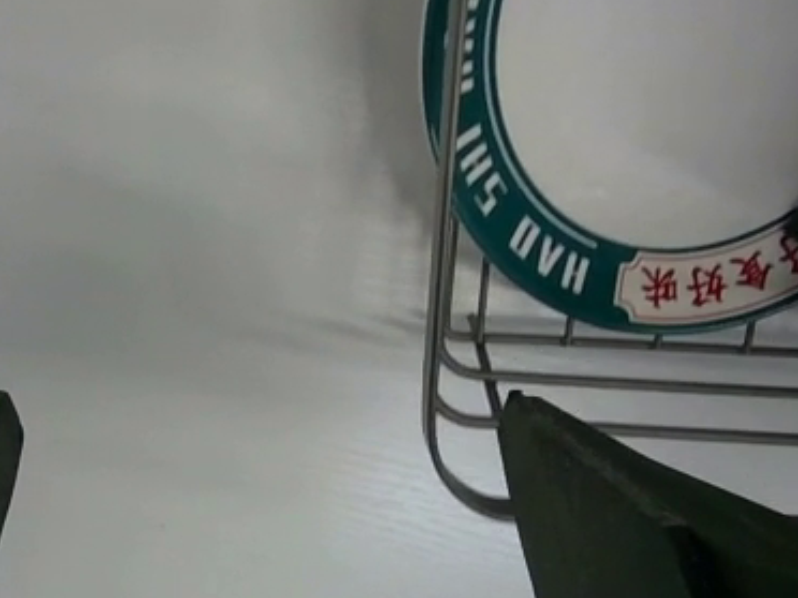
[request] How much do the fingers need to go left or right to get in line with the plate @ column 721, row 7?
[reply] right by 13.1 cm
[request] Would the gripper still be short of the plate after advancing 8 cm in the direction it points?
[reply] yes
